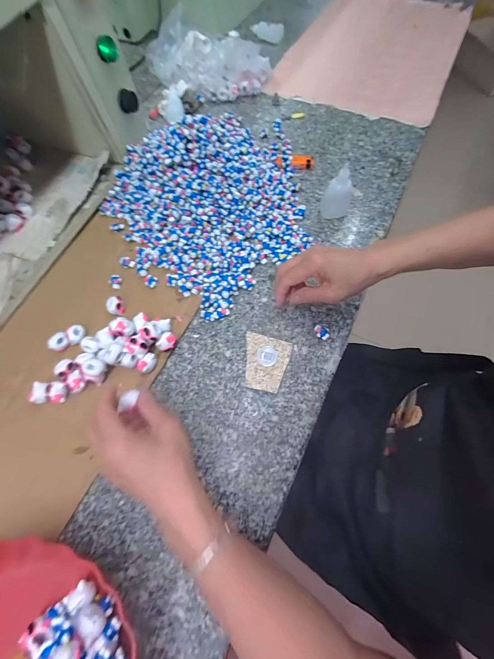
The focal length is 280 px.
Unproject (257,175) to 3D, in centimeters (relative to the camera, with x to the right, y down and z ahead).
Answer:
(1.7, -25.7, 46.8)

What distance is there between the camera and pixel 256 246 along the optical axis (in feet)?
1.416

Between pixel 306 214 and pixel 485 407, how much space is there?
36.9 cm

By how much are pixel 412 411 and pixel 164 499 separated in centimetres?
23.8

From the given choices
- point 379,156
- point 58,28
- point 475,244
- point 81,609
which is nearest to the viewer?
point 81,609

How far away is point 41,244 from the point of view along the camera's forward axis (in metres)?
0.445

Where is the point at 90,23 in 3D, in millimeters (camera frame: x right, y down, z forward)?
(-214, -418, 382)

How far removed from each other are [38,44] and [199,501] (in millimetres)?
587

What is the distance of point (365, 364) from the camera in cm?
47.0

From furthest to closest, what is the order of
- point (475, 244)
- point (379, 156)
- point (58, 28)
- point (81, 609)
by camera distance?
point (379, 156), point (58, 28), point (475, 244), point (81, 609)

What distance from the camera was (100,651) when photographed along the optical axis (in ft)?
0.779

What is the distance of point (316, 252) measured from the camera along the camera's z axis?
0.321 m

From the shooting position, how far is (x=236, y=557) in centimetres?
22.7

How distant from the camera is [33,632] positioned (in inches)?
9.94

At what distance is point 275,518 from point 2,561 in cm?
26.9

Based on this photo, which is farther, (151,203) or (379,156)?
(379,156)

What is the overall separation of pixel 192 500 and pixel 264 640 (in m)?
0.105

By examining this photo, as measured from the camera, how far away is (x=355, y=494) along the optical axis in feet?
1.212

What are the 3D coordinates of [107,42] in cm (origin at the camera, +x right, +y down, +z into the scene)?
(-20.1, -41.3, 40.4)

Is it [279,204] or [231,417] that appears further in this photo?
[279,204]

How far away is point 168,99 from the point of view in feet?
1.952

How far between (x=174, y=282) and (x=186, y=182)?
0.526 ft

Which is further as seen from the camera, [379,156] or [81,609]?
[379,156]
